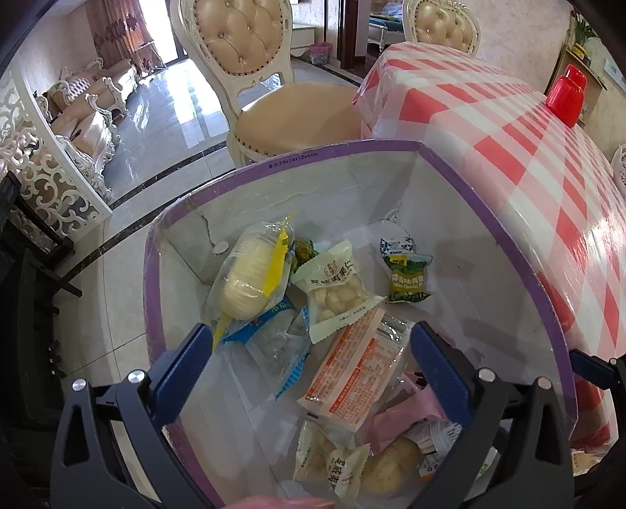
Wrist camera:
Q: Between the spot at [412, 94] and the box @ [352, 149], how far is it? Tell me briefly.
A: Best guess: 0.141 meters.
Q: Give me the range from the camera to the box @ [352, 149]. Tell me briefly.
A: 0.191 meters from the camera.
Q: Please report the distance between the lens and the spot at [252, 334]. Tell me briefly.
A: Close to 0.193 meters.
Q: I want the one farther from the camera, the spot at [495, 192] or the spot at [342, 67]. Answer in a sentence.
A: It's the spot at [342, 67].
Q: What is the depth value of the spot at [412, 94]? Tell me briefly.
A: 0.225 meters from the camera.
